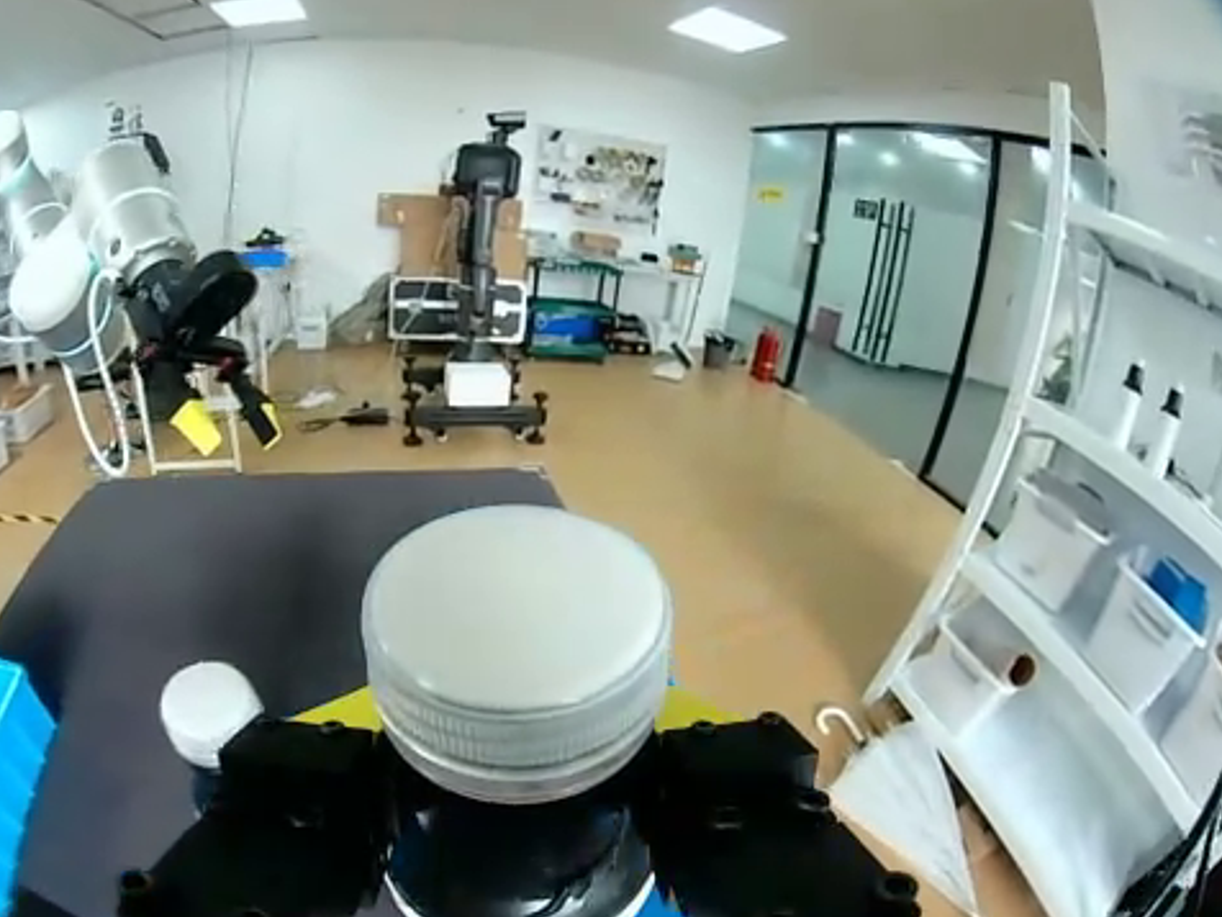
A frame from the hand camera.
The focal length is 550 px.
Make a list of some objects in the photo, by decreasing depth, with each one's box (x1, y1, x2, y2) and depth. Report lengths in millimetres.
1. cardboard box: [570, 231, 621, 257]; 4074 mm
2. red fire extinguisher: [750, 326, 783, 383]; 4039 mm
3. cardboard box: [380, 195, 526, 280]; 3499 mm
4. white plastic basket: [906, 616, 1014, 737]; 1045 mm

